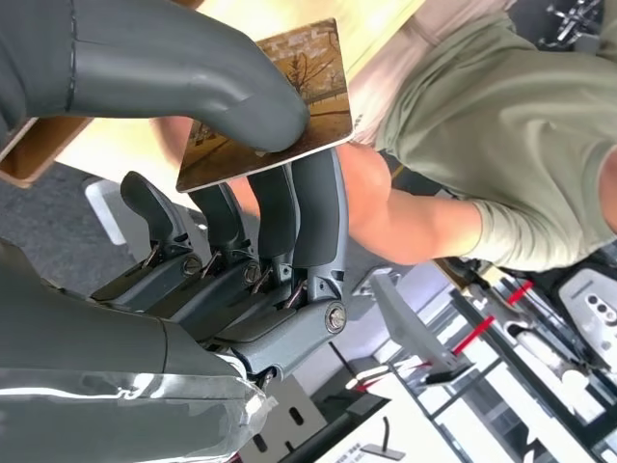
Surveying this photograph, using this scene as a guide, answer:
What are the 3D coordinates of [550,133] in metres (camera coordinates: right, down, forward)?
(0.330, -0.134, 0.540)

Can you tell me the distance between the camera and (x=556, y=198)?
21.19 inches

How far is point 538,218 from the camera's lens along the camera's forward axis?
0.542 metres

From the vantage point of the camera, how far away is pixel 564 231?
54.0 cm

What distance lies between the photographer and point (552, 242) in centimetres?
54.0

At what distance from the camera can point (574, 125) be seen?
528mm

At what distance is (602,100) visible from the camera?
51.1cm

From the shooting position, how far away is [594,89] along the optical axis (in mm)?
515

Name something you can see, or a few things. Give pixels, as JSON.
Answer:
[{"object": "card", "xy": [326, 108]}]

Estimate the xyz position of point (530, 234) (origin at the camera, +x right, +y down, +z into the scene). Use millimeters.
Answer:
(299, 4, 535)

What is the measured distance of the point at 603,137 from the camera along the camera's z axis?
51.2 centimetres
